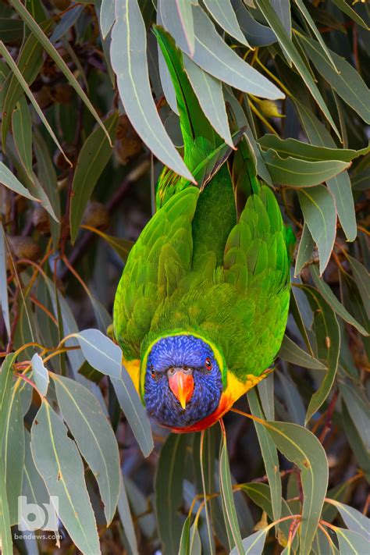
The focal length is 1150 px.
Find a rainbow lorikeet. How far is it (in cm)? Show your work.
Pixel: (204, 280)
Edge pixels: (169, 37), (194, 430)
Apparent size = √((194 − 169)² + (430 − 37)²) = 394 px
Actual size ≈ 21.3 cm
Depth = focal length × actual size ÷ apparent size = 1150 × 21.3 ÷ 394 = 62.2 cm
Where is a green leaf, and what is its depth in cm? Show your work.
Pixel: (91, 437)
Edge pixels: (68, 378), (113, 515)
Apparent size = √((113 − 68)² + (515 − 378)²) = 144 px
Actual size ≈ 7.3 cm
Depth = focal length × actual size ÷ apparent size = 1150 × 7.3 ÷ 144 = 58.3 cm
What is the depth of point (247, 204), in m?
0.611
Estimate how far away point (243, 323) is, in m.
0.622
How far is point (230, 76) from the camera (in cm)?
52.6
